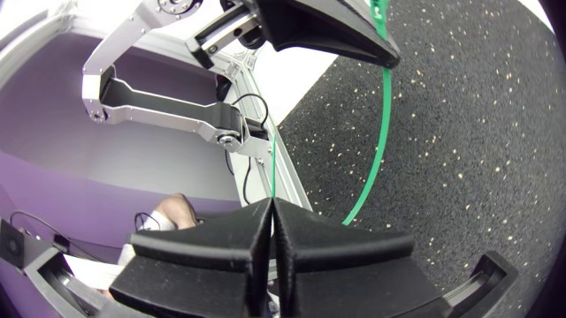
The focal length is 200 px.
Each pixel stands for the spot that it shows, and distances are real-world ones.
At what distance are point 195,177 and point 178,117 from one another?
117.7 cm

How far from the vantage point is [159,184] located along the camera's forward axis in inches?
47.91

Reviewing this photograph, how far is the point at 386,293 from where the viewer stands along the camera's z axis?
0.030 metres

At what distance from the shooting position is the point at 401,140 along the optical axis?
247mm

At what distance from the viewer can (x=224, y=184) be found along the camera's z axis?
153.2 cm

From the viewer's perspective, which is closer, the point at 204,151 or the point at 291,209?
the point at 291,209

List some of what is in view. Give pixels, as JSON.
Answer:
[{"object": "tie", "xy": [381, 132]}]

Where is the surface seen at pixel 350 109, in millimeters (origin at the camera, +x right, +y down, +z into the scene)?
(132, -68, 327)

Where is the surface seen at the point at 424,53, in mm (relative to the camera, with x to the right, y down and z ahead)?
(235, -149, 222)

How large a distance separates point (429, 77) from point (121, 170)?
1534 millimetres

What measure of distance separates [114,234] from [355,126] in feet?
5.162

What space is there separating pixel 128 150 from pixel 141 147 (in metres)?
0.106

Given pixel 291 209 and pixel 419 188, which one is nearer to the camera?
pixel 291 209

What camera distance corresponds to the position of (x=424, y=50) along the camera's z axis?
0.222 meters

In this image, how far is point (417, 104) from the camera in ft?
0.760

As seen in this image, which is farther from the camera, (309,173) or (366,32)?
(309,173)

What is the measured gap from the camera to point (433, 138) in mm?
208

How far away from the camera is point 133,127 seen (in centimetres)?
120.4
